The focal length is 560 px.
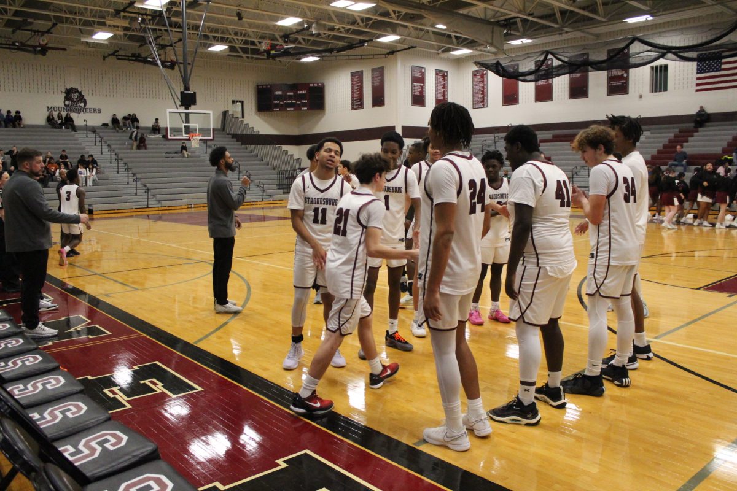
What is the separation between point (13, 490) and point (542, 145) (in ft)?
75.6

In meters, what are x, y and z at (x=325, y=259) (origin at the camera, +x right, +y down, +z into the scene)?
(-0.32, 0.10, 4.20)

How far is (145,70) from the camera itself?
2803 cm

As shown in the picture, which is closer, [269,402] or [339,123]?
[269,402]

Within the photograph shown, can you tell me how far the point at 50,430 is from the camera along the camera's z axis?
7.75 ft

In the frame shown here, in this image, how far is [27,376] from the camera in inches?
119

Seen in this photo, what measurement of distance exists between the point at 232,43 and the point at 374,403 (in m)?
24.6

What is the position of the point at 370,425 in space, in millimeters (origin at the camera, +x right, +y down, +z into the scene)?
(13, 1131, 3537)

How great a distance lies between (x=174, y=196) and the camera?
76.3ft

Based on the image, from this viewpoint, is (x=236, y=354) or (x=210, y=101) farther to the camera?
(x=210, y=101)

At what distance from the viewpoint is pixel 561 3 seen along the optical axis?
57.8 feet

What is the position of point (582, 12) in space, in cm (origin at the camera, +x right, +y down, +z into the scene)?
(695, -757, 1831)

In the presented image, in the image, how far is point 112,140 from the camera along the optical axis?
25859 millimetres

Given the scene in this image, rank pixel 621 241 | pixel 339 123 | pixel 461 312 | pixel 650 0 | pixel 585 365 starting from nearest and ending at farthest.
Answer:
1. pixel 461 312
2. pixel 621 241
3. pixel 585 365
4. pixel 650 0
5. pixel 339 123

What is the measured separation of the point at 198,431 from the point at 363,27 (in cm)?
2013

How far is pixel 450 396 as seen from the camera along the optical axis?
10.1 ft

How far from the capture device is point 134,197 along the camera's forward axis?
2231 centimetres

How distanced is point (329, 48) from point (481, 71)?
7.37 m

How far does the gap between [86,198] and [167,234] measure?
29.6ft

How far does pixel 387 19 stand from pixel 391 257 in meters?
17.7

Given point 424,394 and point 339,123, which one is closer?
point 424,394

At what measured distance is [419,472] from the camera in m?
2.96

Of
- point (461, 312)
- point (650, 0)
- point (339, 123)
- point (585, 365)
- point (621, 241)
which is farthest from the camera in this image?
point (339, 123)
